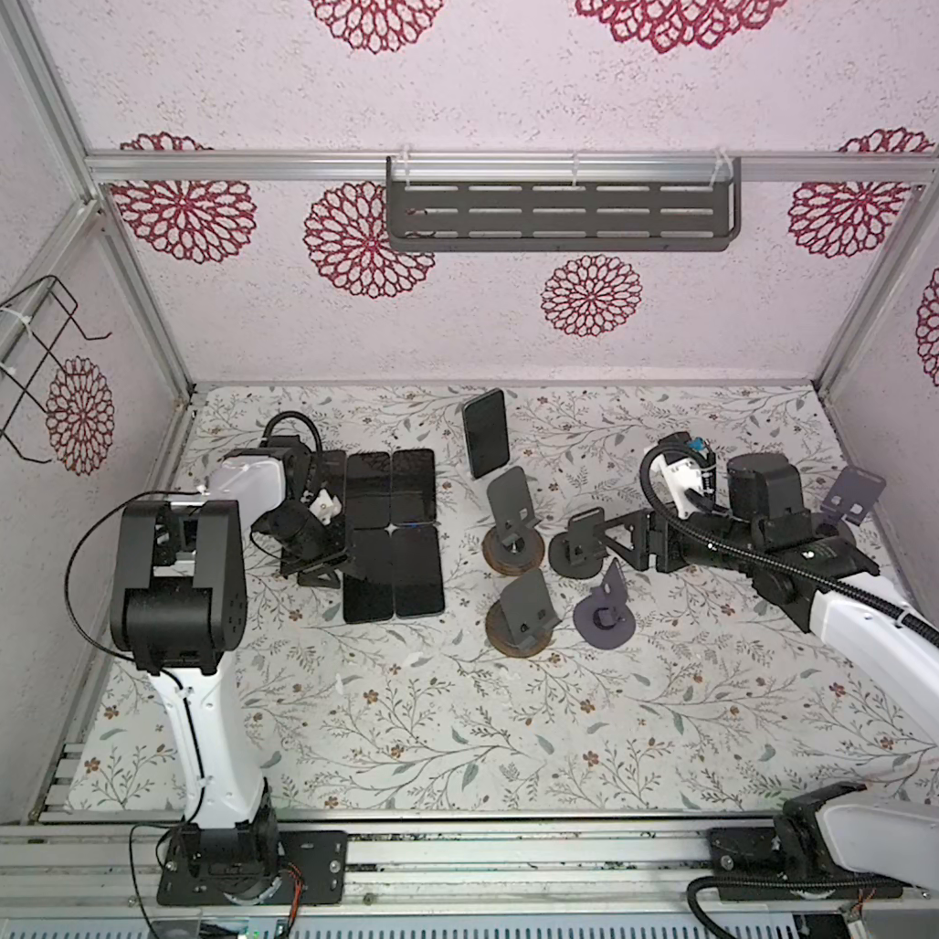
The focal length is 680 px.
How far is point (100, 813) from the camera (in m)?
0.808
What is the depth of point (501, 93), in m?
0.885
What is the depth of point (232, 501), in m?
0.576
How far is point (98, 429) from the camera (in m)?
1.019
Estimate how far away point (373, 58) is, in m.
0.857
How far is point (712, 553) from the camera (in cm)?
70.1
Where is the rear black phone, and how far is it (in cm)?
(485, 420), 100.5 cm
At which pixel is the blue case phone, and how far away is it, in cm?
(412, 481), 110.1 cm
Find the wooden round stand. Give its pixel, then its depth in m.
(522, 621), 0.875 m
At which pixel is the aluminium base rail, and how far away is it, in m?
(20, 868), 0.767 m
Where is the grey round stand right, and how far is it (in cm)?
(849, 497), 98.2 cm
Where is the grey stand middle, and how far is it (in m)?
(579, 553), 0.963 m
